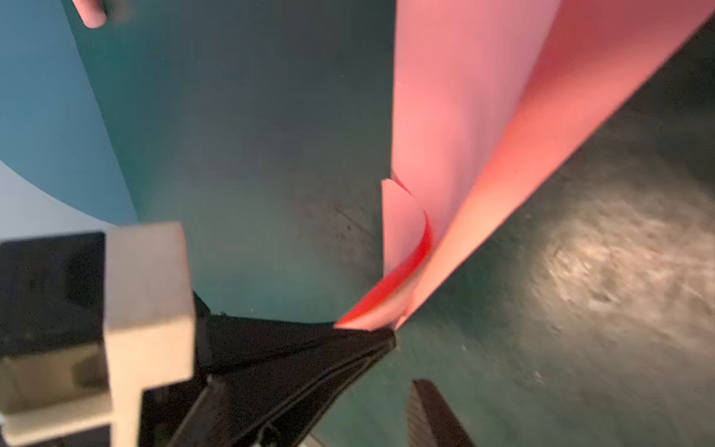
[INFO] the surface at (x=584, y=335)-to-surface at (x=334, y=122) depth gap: 1.9 in
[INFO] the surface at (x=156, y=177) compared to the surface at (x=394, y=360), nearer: the surface at (x=394, y=360)
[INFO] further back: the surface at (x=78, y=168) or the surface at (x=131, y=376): the surface at (x=78, y=168)
